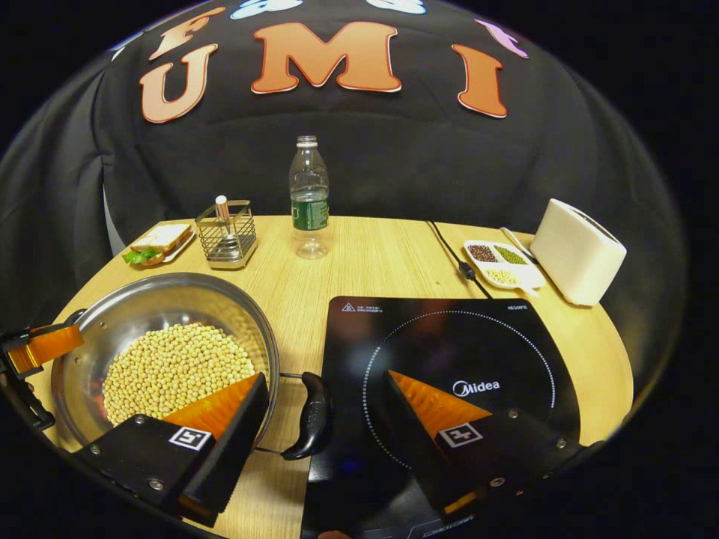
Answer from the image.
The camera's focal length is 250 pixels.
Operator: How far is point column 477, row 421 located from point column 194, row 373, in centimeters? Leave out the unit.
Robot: 25.2
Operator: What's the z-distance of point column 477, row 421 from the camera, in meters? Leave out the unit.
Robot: 0.073
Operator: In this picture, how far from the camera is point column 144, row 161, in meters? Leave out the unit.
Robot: 0.451
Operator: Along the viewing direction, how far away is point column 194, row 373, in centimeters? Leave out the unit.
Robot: 18.4
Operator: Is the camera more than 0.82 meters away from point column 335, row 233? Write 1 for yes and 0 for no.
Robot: 0
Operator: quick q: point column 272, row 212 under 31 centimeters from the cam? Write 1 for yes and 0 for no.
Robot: 0
